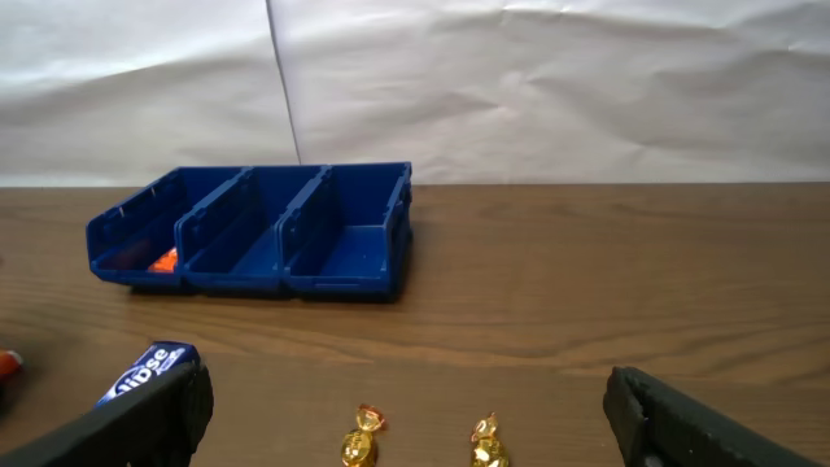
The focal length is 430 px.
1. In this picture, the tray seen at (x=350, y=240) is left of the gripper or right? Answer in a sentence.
It's left for the tray.
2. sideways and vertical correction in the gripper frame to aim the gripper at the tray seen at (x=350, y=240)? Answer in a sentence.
Go 0.079 m left and 0.162 m down.
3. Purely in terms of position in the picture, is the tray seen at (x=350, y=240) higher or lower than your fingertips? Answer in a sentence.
The tray seen at (x=350, y=240) is higher in the picture.
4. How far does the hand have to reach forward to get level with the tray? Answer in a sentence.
It's 0.356 m.
